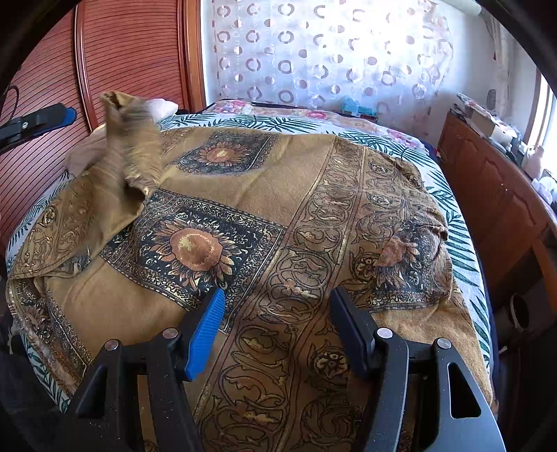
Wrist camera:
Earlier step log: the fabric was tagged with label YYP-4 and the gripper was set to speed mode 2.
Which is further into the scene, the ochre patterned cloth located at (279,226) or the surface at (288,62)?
The surface at (288,62).
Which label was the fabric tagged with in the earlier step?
Label YYP-4
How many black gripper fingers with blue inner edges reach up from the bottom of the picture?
Two black gripper fingers reach up from the bottom.
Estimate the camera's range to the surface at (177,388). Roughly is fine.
44 millimeters.
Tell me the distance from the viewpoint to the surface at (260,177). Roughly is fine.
169 millimeters.
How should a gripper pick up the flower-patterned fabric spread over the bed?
Pinch it gently by an edge or corner and lift slowly so it doesn't snag or bunch up.
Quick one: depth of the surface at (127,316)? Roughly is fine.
91 millimeters.
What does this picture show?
A robot gripper's view of a rumpled brown and black floral cloth spread over a bed with a leaf-print cover, with wooden furniture and a patterned curtain around it.
